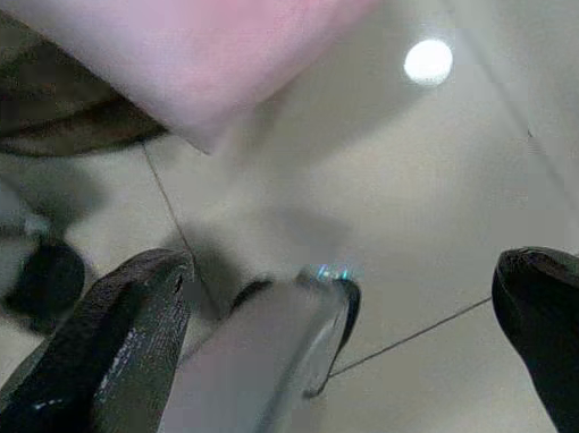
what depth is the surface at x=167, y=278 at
84 millimetres.
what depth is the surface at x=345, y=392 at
657 millimetres.
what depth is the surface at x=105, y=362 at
64 millimetres.
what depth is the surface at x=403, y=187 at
682 millimetres.
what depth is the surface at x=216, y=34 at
348 millimetres.
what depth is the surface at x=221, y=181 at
722 millimetres.
